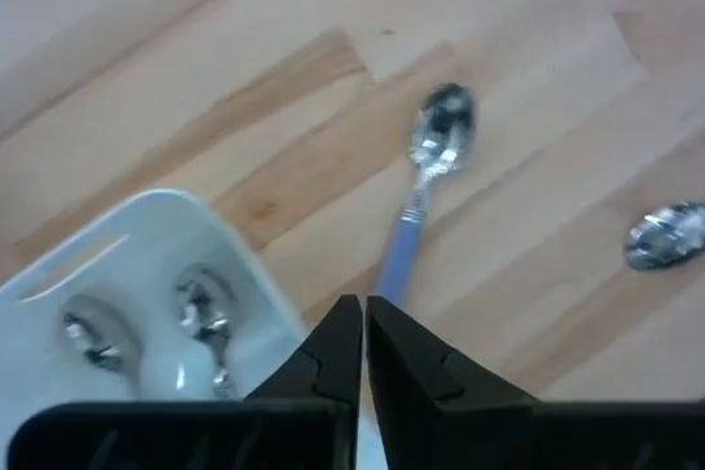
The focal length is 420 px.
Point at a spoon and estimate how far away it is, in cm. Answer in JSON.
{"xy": [676, 233], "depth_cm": 25.2}
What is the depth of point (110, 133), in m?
0.249
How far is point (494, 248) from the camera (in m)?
0.258
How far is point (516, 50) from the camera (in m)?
0.254
